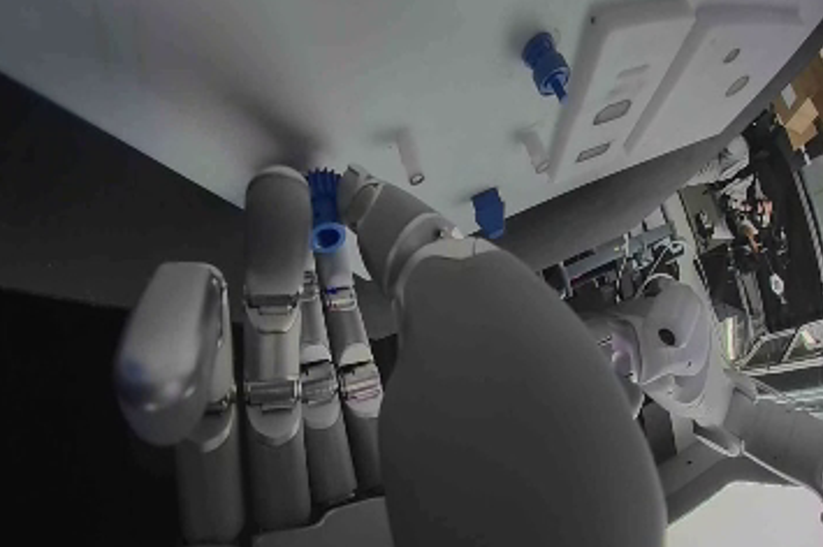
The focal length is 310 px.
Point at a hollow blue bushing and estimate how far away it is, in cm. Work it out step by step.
Pixel: (548, 68)
Edges: (533, 38), (563, 99)
Apparent size = sqrt((563 - 533)**2 + (99 - 38)**2) = 68 px
Real size ~ 2.2 cm
Distance = focal length * real size / apparent size = 310 * 2.2 / 68 = 10.0 cm
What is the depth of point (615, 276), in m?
1.37
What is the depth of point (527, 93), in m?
0.12
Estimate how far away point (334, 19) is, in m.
0.07
